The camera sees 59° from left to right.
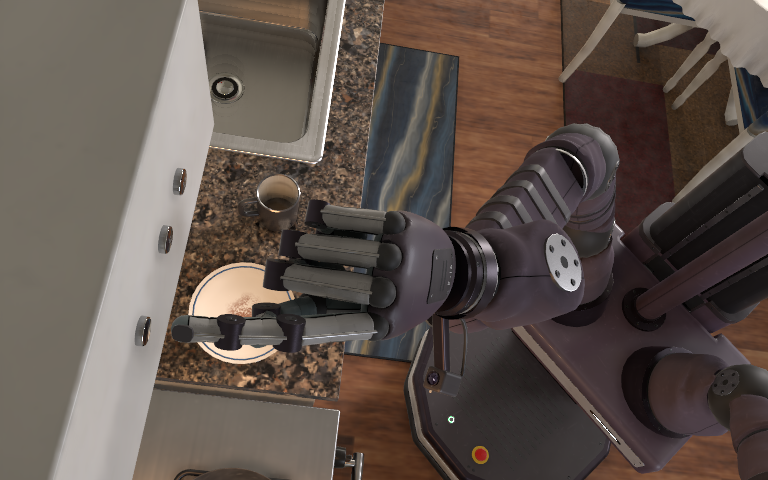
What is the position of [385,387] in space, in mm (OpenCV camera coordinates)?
(5, 466, 2134)

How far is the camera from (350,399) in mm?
2102

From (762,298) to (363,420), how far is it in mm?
1232

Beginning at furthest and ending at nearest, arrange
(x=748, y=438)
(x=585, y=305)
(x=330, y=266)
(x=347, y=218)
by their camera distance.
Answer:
(x=585, y=305), (x=748, y=438), (x=330, y=266), (x=347, y=218)

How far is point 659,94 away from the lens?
2.79 metres

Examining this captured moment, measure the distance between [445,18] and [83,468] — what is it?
273.9 cm

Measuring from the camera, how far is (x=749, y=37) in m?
2.08

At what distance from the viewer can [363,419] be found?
2.08m

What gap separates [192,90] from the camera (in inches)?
14.84

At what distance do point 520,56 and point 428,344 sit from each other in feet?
4.61

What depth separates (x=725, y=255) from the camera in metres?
1.05

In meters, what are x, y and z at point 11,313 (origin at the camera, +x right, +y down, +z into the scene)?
(-0.143, 0.028, 0.260)

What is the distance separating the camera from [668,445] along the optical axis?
4.035 feet

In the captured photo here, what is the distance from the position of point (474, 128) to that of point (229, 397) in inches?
66.39

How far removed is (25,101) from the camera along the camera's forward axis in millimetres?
297

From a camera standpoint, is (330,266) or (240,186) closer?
(330,266)

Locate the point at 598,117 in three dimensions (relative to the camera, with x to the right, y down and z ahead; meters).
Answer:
(0.857, -0.489, 2.696)

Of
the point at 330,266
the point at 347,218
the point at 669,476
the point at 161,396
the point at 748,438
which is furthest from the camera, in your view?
the point at 669,476

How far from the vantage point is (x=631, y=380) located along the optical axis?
1.24 m

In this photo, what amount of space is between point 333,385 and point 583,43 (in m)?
2.18

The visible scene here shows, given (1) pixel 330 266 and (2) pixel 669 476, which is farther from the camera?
(2) pixel 669 476

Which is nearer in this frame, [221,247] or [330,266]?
[330,266]

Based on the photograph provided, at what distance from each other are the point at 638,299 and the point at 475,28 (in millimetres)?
1790
